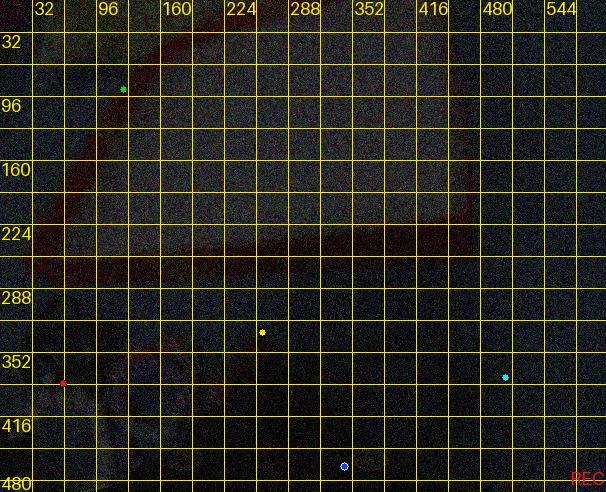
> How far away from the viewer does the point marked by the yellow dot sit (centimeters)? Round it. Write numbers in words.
twenty centimetres
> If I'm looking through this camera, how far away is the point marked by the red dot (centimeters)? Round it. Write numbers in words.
twenty-one centimetres
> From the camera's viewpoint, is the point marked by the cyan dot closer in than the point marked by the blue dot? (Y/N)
N
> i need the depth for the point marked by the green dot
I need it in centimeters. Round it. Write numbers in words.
thirty-six centimetres
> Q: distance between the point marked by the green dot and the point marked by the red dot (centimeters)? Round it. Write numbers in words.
twenty-six centimetres
